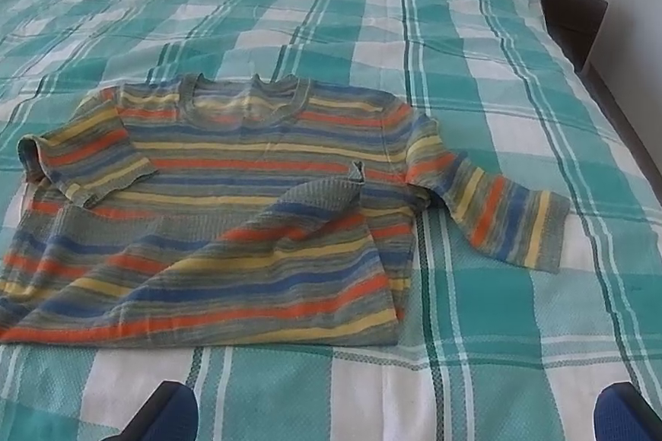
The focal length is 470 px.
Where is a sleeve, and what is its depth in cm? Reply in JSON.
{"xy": [515, 224], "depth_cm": 44.5}
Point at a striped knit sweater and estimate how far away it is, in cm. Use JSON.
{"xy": [189, 210], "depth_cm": 39.7}
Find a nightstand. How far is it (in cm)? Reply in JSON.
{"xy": [574, 11], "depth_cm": 146.2}
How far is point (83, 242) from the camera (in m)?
0.344
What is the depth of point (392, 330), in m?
0.351
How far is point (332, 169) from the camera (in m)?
0.460
